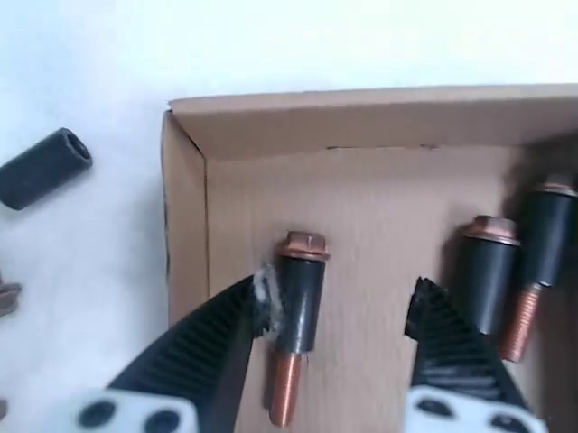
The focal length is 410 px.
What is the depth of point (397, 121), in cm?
13.4
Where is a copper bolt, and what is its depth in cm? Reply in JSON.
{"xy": [518, 328], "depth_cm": 15.6}
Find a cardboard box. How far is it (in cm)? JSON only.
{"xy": [377, 170], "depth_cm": 16.7}
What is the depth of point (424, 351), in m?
0.09
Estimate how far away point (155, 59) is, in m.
0.17
